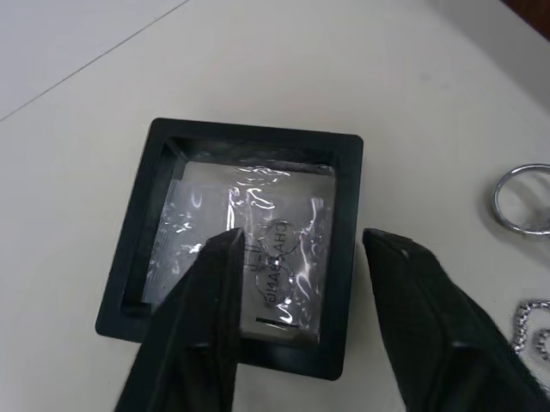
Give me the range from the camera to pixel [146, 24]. about 172 millimetres
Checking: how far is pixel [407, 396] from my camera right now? about 70 millimetres
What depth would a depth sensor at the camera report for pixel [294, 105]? about 142 millimetres
